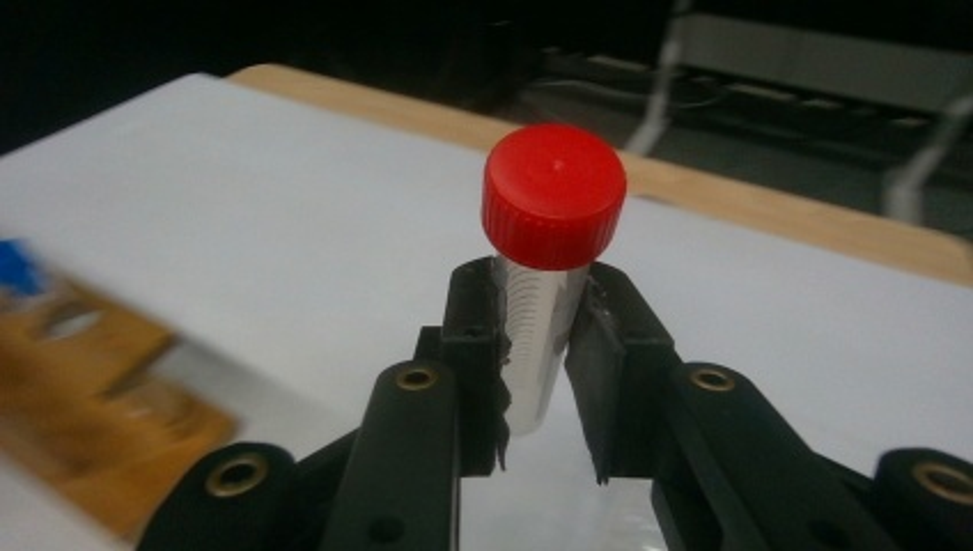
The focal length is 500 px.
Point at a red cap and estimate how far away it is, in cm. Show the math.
Position in the image: (556, 173)
Edges: (554, 125), (554, 269)
Size in the image = 269 − 125 = 144 px
Actual size ≈ 1.8 cm
Distance = focal length × actual size ÷ size in the image = 500 × 1.8 ÷ 144 = 6.2 cm
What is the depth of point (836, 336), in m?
0.315
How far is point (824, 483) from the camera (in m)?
0.051
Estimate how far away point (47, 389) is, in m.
0.268
